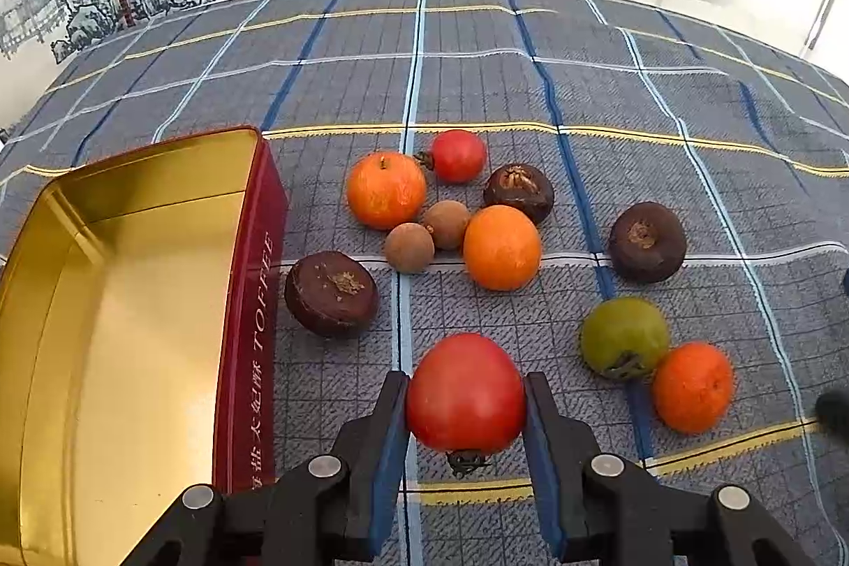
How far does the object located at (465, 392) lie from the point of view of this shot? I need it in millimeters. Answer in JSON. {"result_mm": 99}
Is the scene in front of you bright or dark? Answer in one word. Bright
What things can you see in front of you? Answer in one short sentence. I see a tin box and red, orange, green, brown and dark purple fruits on a plaid cloth, with one fruit in my gripper.
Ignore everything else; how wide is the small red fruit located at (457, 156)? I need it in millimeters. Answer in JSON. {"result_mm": 33}
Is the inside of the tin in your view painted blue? No, it's gold.
